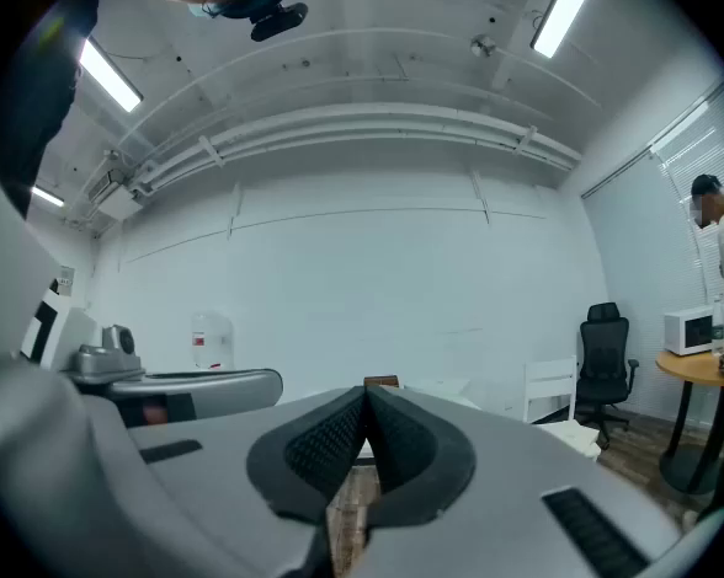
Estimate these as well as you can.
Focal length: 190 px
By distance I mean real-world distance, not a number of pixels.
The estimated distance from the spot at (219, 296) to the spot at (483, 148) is 10.7 ft.
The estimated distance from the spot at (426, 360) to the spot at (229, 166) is 9.7 ft.
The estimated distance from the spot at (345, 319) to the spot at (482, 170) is 6.9 ft.
